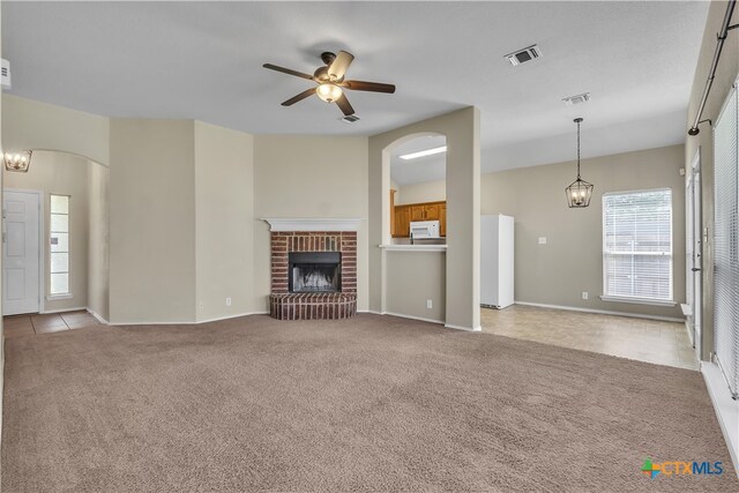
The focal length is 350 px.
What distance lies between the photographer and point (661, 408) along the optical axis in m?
2.45

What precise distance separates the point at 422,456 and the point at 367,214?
4.32 metres

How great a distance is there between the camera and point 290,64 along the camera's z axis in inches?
136

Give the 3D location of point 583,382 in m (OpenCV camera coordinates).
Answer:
(1.75, 1.12, 2.90)

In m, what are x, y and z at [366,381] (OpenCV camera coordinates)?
(-0.02, 1.11, 2.91)

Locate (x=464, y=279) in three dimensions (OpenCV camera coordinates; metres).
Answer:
(1.26, 0.44, 4.66)

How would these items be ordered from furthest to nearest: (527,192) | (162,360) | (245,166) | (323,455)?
1. (527,192)
2. (245,166)
3. (162,360)
4. (323,455)

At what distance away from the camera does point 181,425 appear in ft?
7.29

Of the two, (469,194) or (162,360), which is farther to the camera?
(469,194)

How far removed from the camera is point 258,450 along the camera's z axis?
1951 millimetres

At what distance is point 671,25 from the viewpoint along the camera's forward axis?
2.86 meters

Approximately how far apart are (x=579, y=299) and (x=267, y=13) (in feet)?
20.4

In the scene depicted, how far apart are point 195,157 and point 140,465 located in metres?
4.18

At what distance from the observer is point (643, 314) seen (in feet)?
18.1

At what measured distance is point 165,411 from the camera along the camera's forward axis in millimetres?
2402

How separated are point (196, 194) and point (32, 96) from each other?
200 cm

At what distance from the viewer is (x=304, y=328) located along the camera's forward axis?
473cm

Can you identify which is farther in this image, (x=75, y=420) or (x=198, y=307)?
(x=198, y=307)

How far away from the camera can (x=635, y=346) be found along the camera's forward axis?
3924mm

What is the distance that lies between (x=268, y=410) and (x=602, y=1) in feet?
12.4

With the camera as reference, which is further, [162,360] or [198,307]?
[198,307]

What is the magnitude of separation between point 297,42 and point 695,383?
435 centimetres

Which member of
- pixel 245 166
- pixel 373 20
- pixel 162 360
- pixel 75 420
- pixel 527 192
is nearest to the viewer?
pixel 75 420
